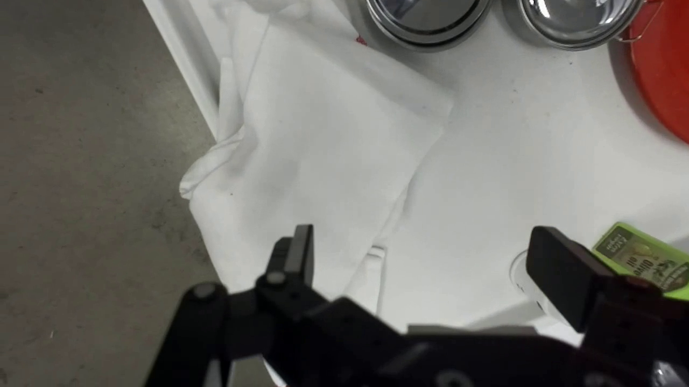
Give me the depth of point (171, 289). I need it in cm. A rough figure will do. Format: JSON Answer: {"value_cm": 119}
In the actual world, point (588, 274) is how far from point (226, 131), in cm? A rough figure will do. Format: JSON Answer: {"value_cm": 25}
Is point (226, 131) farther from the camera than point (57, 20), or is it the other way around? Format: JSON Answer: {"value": "point (57, 20)"}
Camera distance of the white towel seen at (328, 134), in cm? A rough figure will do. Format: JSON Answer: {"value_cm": 26}
